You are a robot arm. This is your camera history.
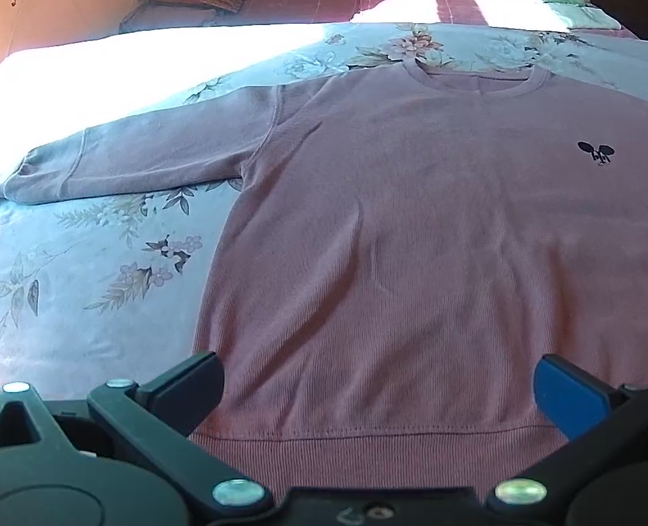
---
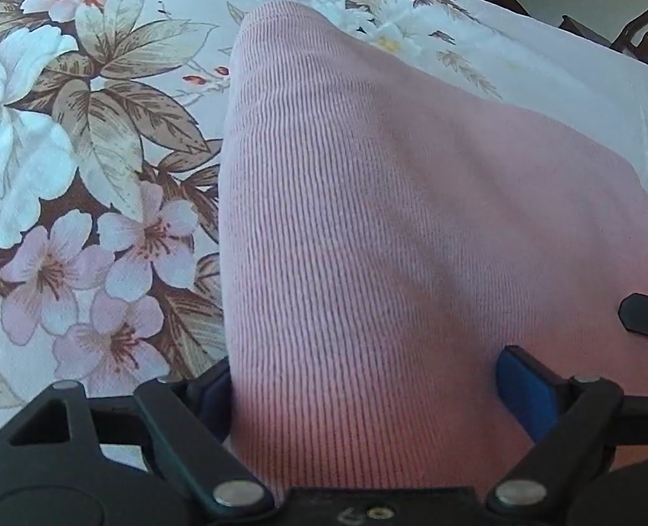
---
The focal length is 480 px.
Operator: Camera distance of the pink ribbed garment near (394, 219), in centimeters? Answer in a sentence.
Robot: The camera depth at the pink ribbed garment near (394, 219) is 14.0 centimeters.
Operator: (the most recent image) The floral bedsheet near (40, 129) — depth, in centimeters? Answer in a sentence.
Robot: The floral bedsheet near (40, 129) has a depth from the camera of 17.6 centimeters.
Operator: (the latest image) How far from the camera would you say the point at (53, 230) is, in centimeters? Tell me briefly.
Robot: The point at (53, 230) is at a depth of 15.5 centimeters.
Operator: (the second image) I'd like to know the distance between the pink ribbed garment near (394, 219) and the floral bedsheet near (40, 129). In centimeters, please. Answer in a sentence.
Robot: The 3D distance between the pink ribbed garment near (394, 219) and the floral bedsheet near (40, 129) comes to 15.5 centimeters.
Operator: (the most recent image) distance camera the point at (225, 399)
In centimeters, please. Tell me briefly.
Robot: The point at (225, 399) is at a depth of 11.1 centimeters.
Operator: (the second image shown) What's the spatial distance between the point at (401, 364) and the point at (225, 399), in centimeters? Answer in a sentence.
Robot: Going straight from the point at (401, 364) to the point at (225, 399) covers 4.4 centimeters.
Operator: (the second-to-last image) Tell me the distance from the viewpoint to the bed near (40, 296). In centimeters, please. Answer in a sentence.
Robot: The bed near (40, 296) appears at a camera distance of 39.9 centimeters.
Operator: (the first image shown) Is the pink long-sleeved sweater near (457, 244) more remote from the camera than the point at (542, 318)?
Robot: Yes.
